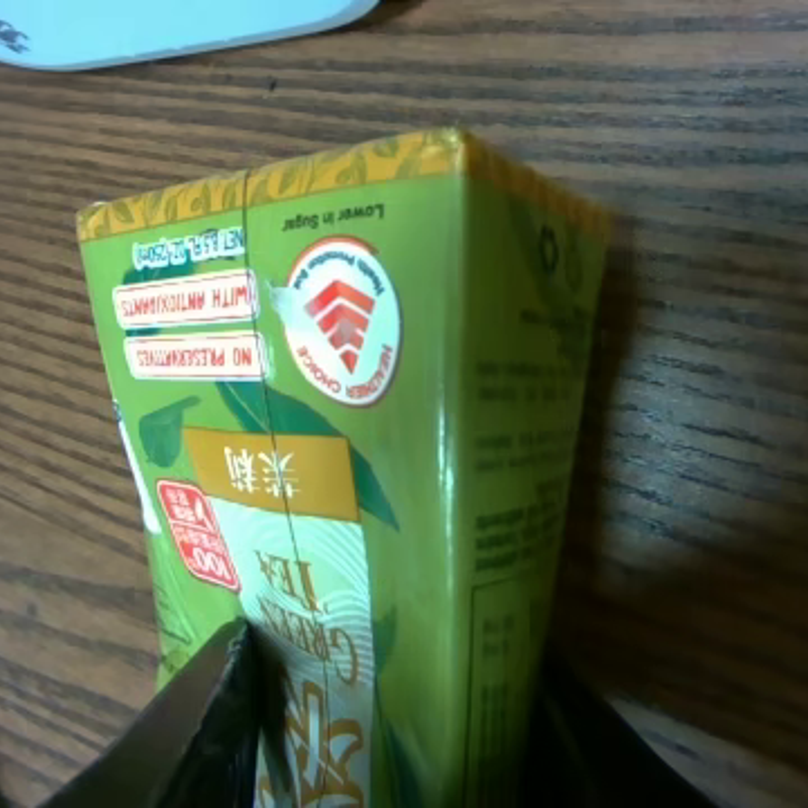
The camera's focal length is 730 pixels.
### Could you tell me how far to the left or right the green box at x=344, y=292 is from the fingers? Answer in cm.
left: 0.3

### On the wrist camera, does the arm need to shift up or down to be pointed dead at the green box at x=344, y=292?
up

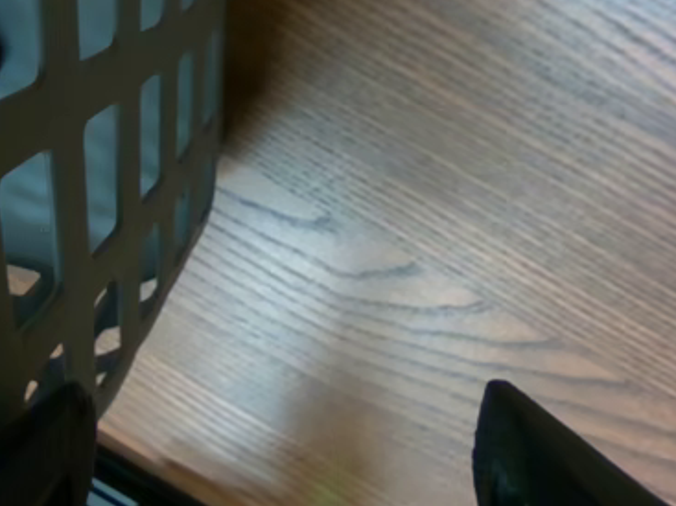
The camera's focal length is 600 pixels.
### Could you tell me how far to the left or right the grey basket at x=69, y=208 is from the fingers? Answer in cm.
left: 3.9

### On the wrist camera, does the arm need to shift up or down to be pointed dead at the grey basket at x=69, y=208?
up

